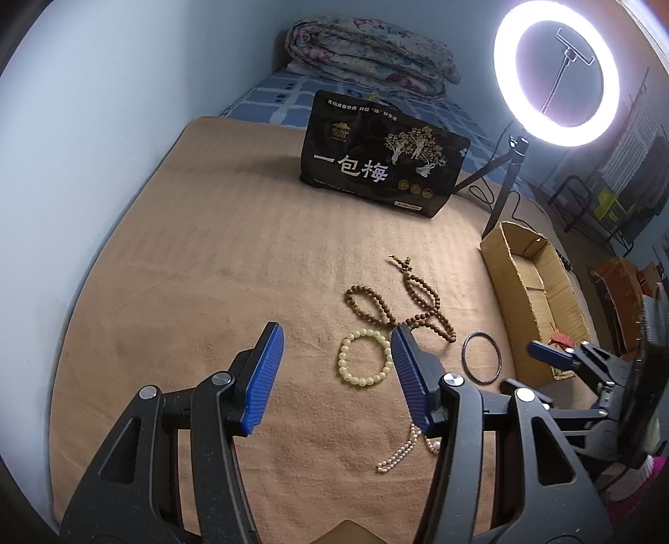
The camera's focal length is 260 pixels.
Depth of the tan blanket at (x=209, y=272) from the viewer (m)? Around 0.262 m
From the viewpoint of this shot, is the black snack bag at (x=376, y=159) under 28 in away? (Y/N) Y
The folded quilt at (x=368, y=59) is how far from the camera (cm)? Around 79.3 cm
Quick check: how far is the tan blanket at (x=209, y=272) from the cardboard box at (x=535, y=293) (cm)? Around 51.2 cm
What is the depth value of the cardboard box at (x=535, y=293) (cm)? Around 36.0 cm
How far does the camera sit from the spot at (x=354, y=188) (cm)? Around 38.1 cm
